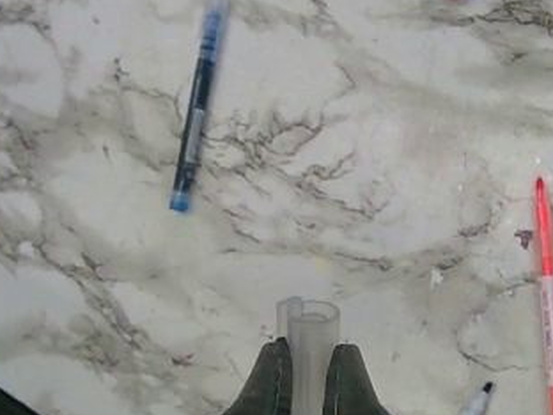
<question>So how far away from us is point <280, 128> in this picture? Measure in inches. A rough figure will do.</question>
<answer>15</answer>
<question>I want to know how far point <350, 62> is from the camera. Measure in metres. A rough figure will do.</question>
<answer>0.37</answer>
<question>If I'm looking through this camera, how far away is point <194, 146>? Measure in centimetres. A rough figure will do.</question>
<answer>40</answer>
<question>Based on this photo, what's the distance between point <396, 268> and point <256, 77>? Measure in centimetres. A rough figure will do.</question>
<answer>13</answer>
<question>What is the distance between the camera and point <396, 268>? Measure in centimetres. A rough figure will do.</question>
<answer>34</answer>
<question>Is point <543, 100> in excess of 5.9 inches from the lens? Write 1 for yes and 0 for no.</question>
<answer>1</answer>
